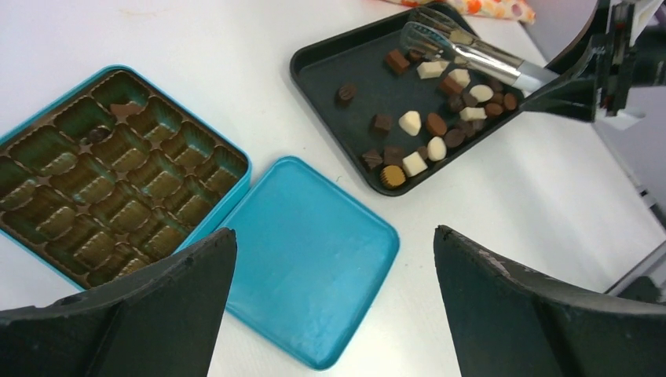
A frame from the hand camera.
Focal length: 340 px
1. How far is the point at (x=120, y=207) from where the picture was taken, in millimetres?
342 mm
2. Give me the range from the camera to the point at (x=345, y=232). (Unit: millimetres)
409 mm
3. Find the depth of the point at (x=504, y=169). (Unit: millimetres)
520 mm
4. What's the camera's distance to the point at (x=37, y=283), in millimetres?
310 mm
